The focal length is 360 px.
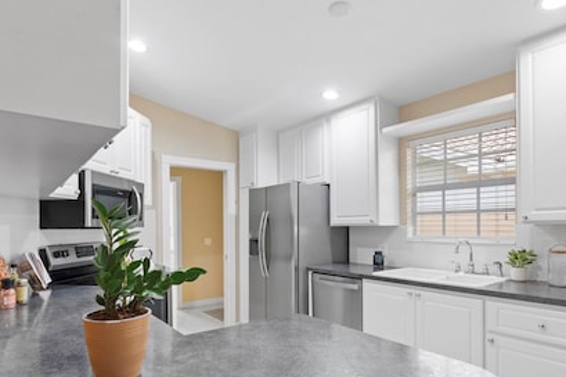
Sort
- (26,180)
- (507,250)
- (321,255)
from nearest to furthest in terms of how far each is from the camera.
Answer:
1. (26,180)
2. (507,250)
3. (321,255)

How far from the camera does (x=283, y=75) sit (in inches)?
122

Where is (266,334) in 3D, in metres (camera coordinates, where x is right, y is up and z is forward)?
(-0.06, -0.52, 1.23)

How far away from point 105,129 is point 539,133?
2.49 meters

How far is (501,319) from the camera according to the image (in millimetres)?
2076

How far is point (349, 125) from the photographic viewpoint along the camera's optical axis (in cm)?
354

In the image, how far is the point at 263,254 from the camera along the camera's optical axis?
383cm

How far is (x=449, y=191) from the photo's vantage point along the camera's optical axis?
10.3ft

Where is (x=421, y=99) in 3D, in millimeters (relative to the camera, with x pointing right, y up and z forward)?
(1239, 783, 3389)

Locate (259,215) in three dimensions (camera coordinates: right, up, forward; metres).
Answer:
(-0.26, -0.31, 3.97)

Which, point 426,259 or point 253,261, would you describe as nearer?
point 426,259

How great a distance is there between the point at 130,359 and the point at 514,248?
2.74 metres

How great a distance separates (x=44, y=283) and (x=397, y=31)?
2.67 metres

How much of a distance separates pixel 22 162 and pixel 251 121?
3199 mm

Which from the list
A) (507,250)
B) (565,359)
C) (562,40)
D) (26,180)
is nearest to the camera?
(26,180)

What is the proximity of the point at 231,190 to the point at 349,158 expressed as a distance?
1630 mm

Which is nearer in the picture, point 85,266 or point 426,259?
point 85,266

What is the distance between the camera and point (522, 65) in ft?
7.93

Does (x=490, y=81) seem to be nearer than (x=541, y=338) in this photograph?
No

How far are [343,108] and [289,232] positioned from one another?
131cm

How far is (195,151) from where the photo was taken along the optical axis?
13.9 ft

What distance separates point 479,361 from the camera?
2138 millimetres

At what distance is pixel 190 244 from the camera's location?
5.74 m
